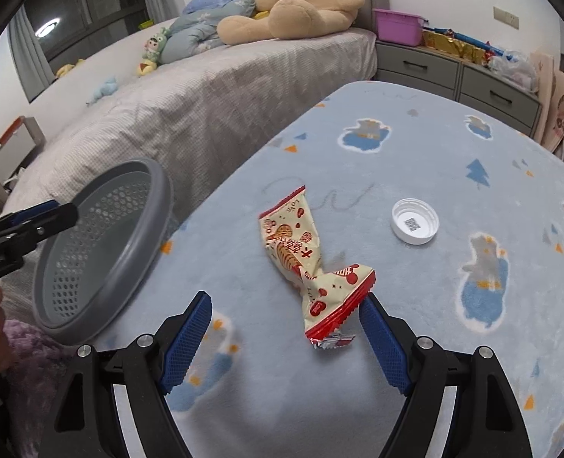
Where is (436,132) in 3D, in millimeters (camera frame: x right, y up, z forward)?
(210, 134, 247)

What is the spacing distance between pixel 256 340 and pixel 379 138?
9.84 inches

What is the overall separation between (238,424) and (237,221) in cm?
15.8

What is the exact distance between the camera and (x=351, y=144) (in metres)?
0.25

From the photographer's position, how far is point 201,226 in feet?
0.67

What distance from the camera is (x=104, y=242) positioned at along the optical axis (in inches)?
12.94

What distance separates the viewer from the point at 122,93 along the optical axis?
2.258ft

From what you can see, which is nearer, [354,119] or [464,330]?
[464,330]

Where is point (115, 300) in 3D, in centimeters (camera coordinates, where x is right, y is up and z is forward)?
(-13.9, -5.8, 15.0)

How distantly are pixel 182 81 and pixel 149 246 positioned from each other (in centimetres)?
44.1

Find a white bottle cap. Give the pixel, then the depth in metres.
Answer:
(414, 221), 0.168 metres

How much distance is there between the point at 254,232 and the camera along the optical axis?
0.19 m

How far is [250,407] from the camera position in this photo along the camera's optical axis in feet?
0.36

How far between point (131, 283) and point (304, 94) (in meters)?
0.73

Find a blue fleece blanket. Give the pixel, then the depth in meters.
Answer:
[418,162], 0.212 meters

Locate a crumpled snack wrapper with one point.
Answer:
(305, 261)

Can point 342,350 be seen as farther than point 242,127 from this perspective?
No

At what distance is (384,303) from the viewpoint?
13.5cm

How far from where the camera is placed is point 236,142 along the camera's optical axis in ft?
1.83

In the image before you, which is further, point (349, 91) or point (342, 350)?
point (349, 91)
